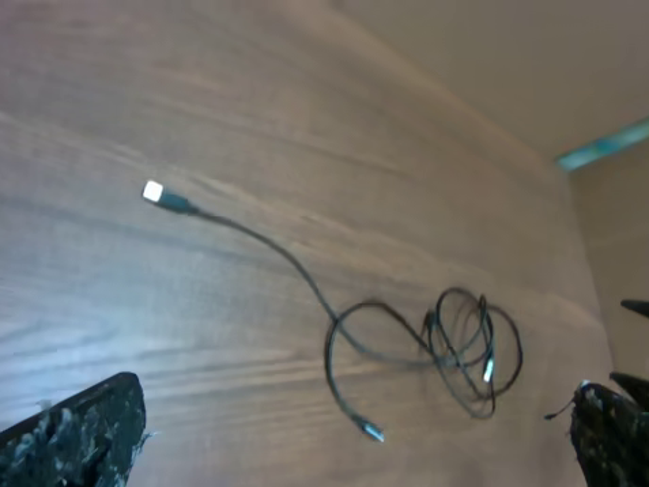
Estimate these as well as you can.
> How far does the spot at (x=135, y=321) sit from the spot at (x=70, y=168) in inches? Use a full sentence.
From the spot at (x=70, y=168) to the spot at (x=135, y=321) it is 5.4 inches.
> How far does the spot at (x=23, y=338) sit from the spot at (x=170, y=148) in inches? Use a full sentence.
From the spot at (x=170, y=148) to the spot at (x=23, y=338) it is 8.0 inches.
> How far does the spot at (x=339, y=249) sit from the spot at (x=191, y=425) in inches? Use a full sentence.
From the spot at (x=191, y=425) to the spot at (x=339, y=249) it is 9.7 inches.
> Say how much deeper the spot at (x=170, y=148) sits than the spot at (x=191, y=425). Answer in inches. Use a full sentence.
Compared with the spot at (x=191, y=425), the spot at (x=170, y=148) is farther from the lens by 2.7 inches.
> Quick one: depth of the spot at (x=135, y=321) in inches? Use a full sentence.
The range from the camera to the spot at (x=135, y=321) is 14.6 inches.
> Would you say the spot at (x=70, y=168) is behind the spot at (x=23, y=338), depth-wise, from the camera's view?
Yep
> What's the camera depth reading for the spot at (x=339, y=249) in inches? Use a full sentence.
Looking through the camera, the spot at (x=339, y=249) is about 20.8 inches away.
